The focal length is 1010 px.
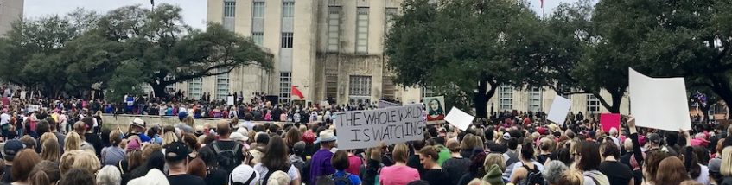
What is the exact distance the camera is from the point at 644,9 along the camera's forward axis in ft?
129

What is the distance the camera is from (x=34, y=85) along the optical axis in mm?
78028

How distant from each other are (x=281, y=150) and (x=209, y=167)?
2.55 feet

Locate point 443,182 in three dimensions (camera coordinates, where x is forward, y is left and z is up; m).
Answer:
(10.67, -0.82, -0.95)

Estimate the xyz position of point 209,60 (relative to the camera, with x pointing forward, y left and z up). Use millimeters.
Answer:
(69491, 10679, 2153)

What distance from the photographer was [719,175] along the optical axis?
363 inches

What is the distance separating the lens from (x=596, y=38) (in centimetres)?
5652

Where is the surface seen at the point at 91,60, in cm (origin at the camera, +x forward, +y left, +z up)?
(6664, 1795, 212)

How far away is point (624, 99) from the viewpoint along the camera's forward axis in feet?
250

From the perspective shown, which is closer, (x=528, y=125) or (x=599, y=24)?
(x=528, y=125)

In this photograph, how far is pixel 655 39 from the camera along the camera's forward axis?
3687 centimetres

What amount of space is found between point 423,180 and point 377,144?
239cm

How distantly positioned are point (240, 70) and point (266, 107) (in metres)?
27.8

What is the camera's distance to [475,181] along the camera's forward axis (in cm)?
814

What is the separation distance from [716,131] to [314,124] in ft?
42.4

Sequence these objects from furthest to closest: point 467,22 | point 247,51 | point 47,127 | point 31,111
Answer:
point 247,51
point 467,22
point 31,111
point 47,127

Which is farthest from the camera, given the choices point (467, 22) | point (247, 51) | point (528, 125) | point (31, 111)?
point (247, 51)

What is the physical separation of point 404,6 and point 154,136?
4688cm

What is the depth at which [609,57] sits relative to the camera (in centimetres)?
4101

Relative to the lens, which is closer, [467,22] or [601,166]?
[601,166]

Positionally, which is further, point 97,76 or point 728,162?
point 97,76

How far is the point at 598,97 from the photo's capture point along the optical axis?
174 ft

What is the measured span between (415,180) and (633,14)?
3172 cm
